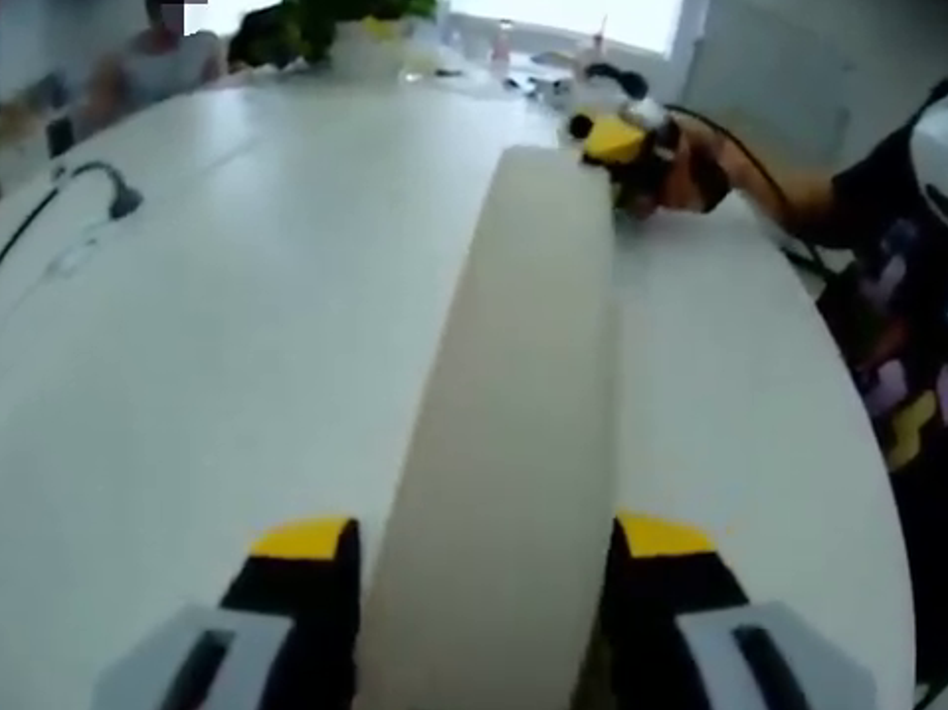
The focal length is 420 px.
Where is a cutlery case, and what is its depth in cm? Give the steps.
Location: (503, 443)
Endpoints: (413, 423), (613, 473)
Size in pixels = sqrt((613 - 413)**2 + (473 - 423)**2) = 206 px
Physical size ~ 5.5 cm
Depth = focal length * physical size / size in pixels = 420 * 5.5 / 206 = 11.2 cm
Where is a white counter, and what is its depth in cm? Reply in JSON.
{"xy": [177, 384], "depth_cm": 14.6}
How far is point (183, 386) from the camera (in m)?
0.15
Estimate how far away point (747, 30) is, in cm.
136.5
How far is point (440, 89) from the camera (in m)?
0.64
